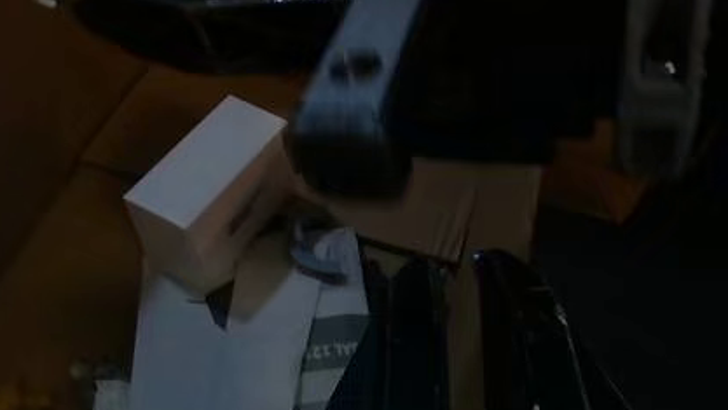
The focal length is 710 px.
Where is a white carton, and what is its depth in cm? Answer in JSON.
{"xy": [219, 185], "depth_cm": 39.8}
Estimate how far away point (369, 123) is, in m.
0.082
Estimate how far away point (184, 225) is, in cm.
38.0
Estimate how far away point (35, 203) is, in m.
0.440
